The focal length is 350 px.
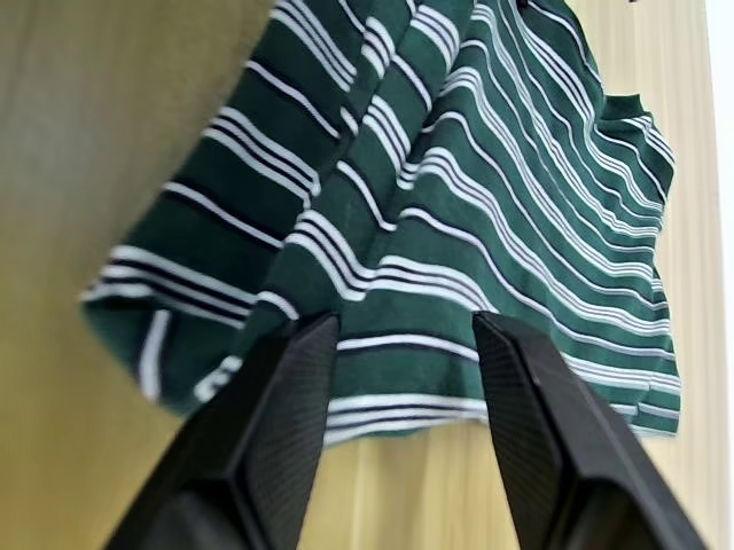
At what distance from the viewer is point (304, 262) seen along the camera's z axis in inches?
3.86

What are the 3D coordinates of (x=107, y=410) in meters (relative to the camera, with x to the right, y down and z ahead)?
(-0.067, 0.030, 0.088)

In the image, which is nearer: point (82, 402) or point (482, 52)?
point (82, 402)

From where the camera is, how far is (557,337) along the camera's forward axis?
18.2cm

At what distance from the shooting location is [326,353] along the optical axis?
89 millimetres

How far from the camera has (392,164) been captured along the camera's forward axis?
12.0 cm

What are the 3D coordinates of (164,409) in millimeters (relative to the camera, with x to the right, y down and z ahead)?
(-53, 30, 88)

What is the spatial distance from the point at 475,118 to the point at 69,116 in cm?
13.5

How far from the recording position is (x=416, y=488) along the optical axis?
0.443ft

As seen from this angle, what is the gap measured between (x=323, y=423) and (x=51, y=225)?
8.3 centimetres

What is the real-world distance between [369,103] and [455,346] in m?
0.09

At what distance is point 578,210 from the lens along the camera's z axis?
0.678 ft

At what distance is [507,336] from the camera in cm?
7.5

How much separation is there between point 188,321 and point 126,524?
50mm

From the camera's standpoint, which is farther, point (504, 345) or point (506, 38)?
point (506, 38)

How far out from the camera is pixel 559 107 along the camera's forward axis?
0.20 m

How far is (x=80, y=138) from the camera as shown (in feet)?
0.29

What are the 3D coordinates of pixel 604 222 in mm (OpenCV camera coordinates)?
(146, -44, 221)

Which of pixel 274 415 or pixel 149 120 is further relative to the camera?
pixel 149 120

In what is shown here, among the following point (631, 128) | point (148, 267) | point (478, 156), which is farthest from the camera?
point (631, 128)

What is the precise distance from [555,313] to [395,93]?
135mm

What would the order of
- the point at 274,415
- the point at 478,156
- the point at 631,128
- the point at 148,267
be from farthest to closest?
the point at 631,128 > the point at 478,156 > the point at 148,267 > the point at 274,415

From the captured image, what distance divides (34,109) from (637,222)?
30.5 cm
